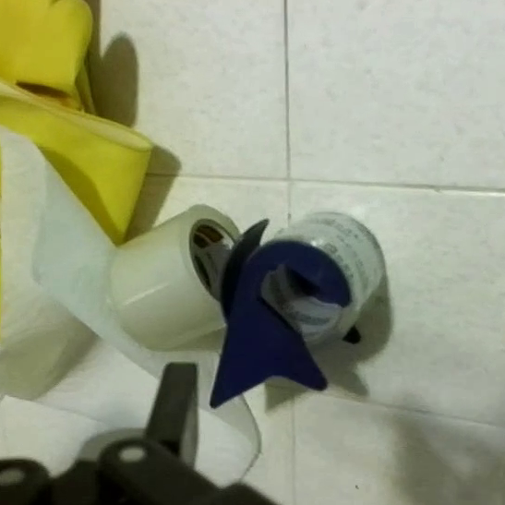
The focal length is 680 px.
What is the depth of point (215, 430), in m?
0.384
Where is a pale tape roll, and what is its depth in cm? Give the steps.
Pixel: (168, 263)
Opposite edges: (153, 228), (209, 333)
Size in the image = sqrt((209 - 153)^2 + (333 - 228)^2) = 119 px
Physical size ≈ 5.5 cm
Depth = focal length * physical size / size in the image = 680 * 5.5 / 119 = 31.4 cm
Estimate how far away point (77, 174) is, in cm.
33.0
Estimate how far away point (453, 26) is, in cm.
26.7
